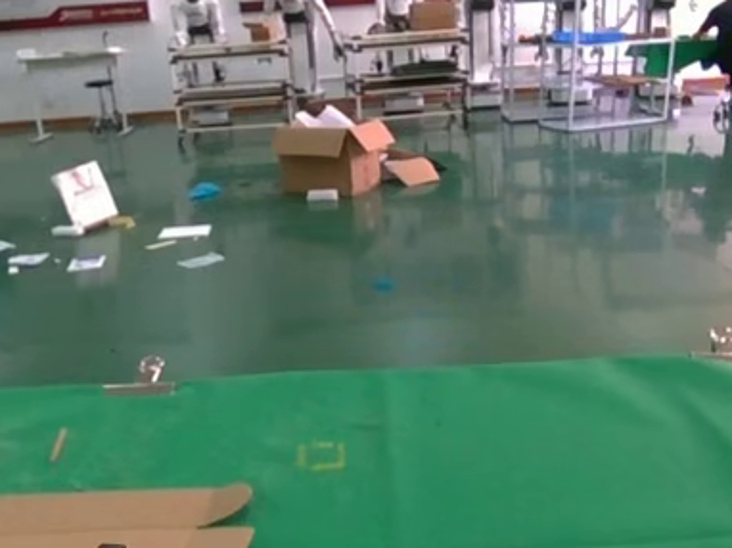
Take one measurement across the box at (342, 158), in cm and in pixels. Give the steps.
Real size: about 55.9 cm
Endpoints: (281, 162), (379, 157)
Apparent size = sqrt((379 - 281)^2 + (162 - 157)^2) = 98 px
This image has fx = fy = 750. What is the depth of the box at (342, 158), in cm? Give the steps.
Distance = focal length * real size / apparent size = 750 * 55.9 / 98 = 427.8 cm
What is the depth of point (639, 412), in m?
0.66
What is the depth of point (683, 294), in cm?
311.8
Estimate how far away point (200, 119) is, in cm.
667.0
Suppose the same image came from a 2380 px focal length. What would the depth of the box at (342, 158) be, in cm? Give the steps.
Distance = focal length * real size / apparent size = 2380 * 55.9 / 98 = 1357.6 cm
